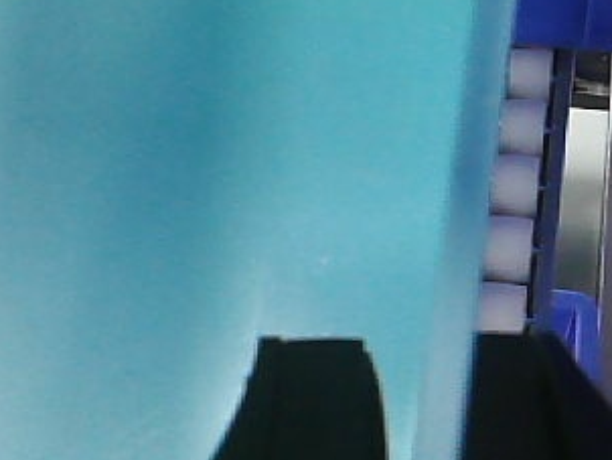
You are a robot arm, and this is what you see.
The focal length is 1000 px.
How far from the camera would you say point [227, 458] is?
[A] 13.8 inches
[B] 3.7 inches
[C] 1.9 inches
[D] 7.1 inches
[B] 3.7 inches

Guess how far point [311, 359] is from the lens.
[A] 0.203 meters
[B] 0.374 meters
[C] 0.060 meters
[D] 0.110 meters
[D] 0.110 meters

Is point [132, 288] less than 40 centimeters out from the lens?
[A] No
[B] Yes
[B] Yes

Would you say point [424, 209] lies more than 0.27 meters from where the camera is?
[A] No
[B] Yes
[A] No

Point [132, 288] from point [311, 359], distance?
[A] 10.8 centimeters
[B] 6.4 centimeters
[A] 10.8 centimeters

